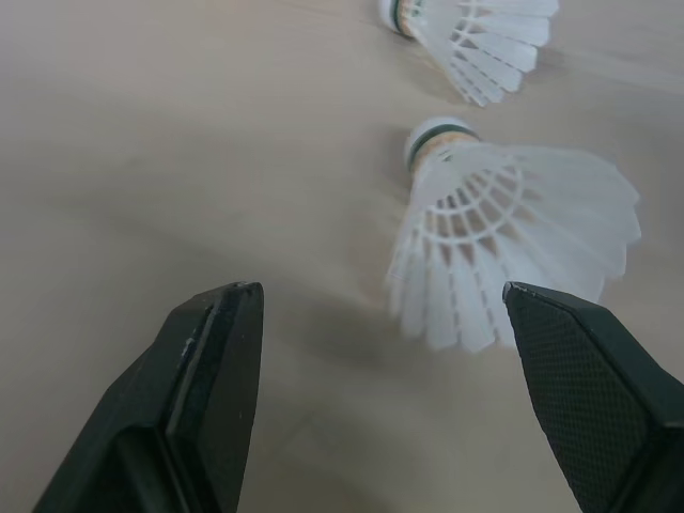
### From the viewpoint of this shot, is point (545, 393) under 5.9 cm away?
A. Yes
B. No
B

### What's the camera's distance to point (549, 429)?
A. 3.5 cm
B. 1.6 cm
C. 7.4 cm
C

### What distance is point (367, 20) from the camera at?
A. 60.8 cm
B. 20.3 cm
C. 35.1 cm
B

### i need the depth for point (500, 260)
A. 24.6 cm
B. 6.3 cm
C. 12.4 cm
C

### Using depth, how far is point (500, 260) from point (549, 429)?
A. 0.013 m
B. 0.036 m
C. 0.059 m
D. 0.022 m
C

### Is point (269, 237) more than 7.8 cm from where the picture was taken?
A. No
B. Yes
B

